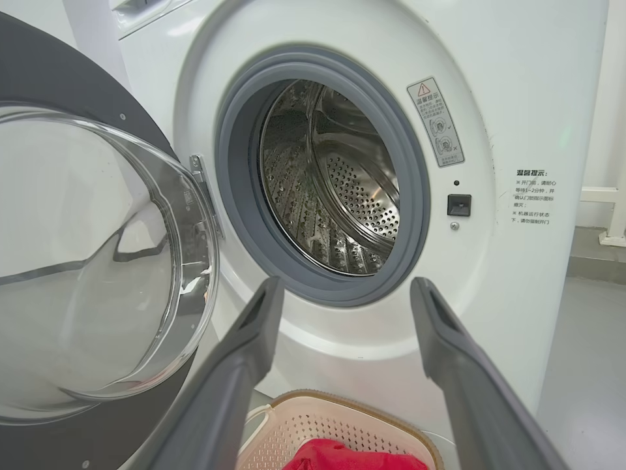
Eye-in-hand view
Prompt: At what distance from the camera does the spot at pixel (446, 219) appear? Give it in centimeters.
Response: 32 cm

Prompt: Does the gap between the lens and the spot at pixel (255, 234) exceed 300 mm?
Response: yep

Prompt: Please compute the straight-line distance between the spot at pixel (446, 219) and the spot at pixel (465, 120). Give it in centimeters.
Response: 10 cm

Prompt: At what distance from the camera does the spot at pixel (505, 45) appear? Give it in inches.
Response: 9 in

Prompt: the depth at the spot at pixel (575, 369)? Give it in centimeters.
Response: 62 cm

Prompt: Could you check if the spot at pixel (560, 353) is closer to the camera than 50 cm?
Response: nope

